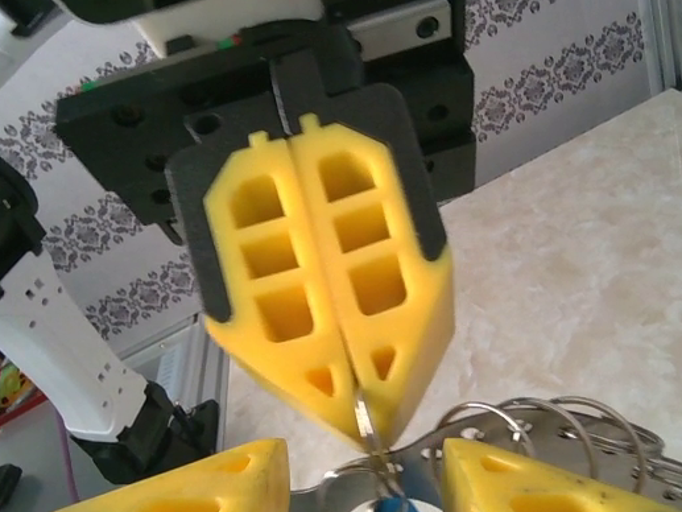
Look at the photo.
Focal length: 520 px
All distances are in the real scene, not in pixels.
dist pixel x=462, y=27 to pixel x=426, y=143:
3.4 cm.
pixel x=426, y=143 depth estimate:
15.5 cm.
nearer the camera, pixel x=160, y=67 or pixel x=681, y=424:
Pixel x=160, y=67.
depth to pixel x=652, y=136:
63.6 cm.
